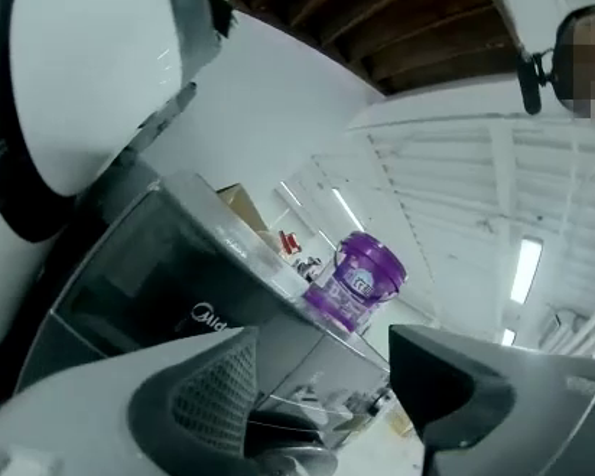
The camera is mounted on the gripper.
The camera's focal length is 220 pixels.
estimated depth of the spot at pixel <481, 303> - 9.7 ft
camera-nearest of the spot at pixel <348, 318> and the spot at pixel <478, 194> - the spot at pixel <348, 318>
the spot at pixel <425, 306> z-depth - 16.2 ft
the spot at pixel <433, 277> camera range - 12.7 ft
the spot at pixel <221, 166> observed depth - 4.6 ft
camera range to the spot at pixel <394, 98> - 5.1 ft
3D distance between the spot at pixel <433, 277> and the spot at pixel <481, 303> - 3.5 ft
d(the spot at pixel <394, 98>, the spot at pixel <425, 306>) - 16.9 ft
